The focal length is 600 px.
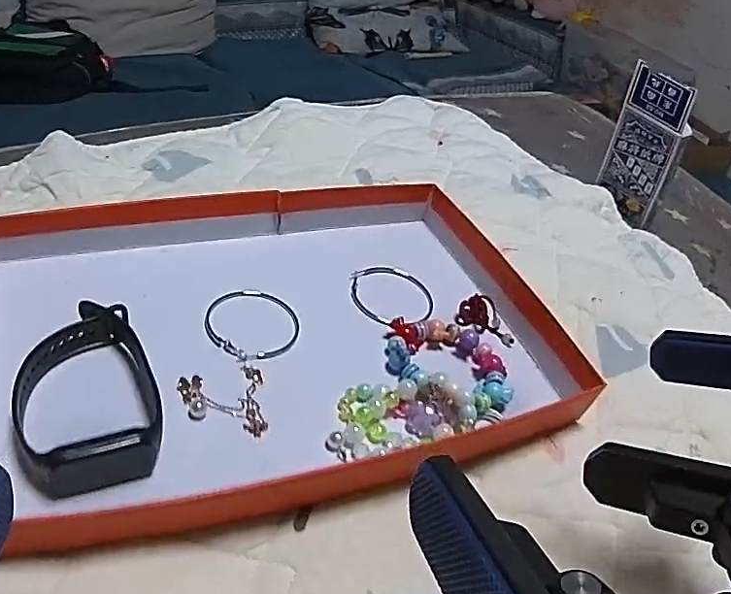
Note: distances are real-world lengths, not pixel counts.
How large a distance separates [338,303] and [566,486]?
0.16 metres

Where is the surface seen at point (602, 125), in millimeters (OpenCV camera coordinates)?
(334, -225, 749)

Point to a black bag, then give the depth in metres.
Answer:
[33,62], 1.186 metres

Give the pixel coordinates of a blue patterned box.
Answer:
(649, 135)

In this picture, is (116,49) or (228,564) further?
(116,49)

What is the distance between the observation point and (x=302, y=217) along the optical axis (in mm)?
376

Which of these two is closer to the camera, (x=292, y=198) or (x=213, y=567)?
(x=213, y=567)

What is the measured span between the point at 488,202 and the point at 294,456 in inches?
11.18

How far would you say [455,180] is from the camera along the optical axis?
48.3 centimetres

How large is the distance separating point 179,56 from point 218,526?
166.5 cm

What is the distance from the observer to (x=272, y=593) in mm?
202

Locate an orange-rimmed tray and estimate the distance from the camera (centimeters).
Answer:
(111,523), 18.5 centimeters

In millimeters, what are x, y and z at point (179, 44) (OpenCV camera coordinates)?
(-532, -775, 1634)

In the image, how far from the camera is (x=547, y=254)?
425mm

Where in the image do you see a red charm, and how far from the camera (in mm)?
(480, 313), 347 mm

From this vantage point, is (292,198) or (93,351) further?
(292,198)

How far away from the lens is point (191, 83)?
143.7 centimetres

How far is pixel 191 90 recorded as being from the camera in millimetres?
1404

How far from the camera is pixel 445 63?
193.0cm

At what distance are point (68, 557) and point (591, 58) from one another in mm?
2048

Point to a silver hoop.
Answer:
(251, 322)

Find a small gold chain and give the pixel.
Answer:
(255, 415)

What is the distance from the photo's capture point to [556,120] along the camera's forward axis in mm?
707
